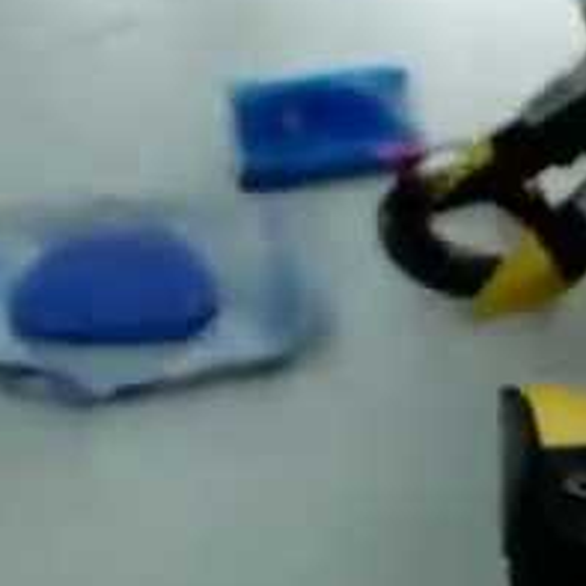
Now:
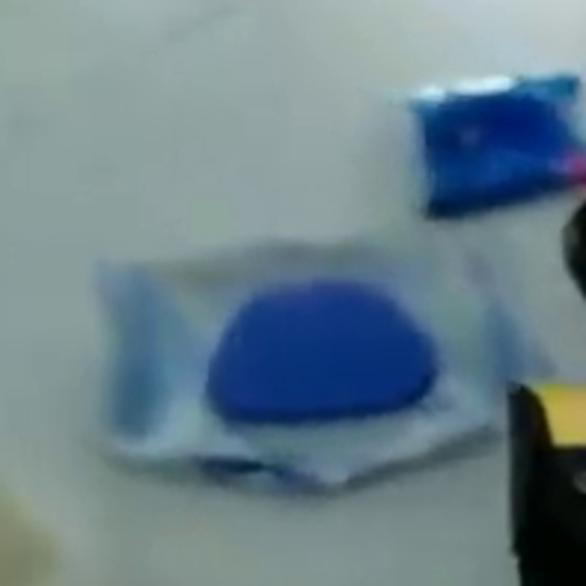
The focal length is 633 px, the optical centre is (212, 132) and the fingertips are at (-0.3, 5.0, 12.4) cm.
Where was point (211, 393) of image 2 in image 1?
[9, 311]
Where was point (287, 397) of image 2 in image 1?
[75, 319]
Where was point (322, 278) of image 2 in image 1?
[124, 225]
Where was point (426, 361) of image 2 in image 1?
[208, 299]
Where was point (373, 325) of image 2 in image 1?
[161, 265]
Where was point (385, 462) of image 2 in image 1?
[151, 378]
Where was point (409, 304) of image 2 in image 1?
[199, 250]
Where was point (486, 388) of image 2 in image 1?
[261, 325]
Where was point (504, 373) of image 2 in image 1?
[282, 314]
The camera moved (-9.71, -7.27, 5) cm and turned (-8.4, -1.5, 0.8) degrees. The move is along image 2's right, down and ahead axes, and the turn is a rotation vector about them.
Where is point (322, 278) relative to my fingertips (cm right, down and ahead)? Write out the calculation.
In image 1: (124, 225)
Lens distortion: small
Corrected for the turn = (124, 225) rotated by (8.4, 1.5, -0.8) degrees = (142, 132)
Shift in x = 142 − 322 = -180 px
Pixels from centre = 142 − 212 = -70 px
Depth = (focal length × move right − pixels from centre × move ahead) / shift = (633 × (-9.71) − (-70) × 5) / (-180) = (-6146.43 − (-350)) / (-180) = -5796.43 / (-180) = 32.2 cm
Right of the camera ≈ 5.8 cm
Down from the camera ≈ 7.6 cm
Offset = (right, down, depth) − fingertips = (5.8, 7.6, 32.2) − (-0.3, 5.0, 12.4) = (6.1, 2.6, 19.8) cm
Is that point where the fingertips would close? no
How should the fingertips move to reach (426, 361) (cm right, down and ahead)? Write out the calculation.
In image 1: (208, 299)
Lens distortion: too large to triangulate
Depth ≈ 28.0 cm
Right of the camera ≈ 10.4 cm
Down from the camera ≈ 11.1 cm
Offset = (right, down, depth) − fingertips = (10.4, 11.1, 28.0) − (-0.3, 5.0, 12.4) = (10.7, 6.1, 15.6) cm
Is that point where the fingertips would close? no
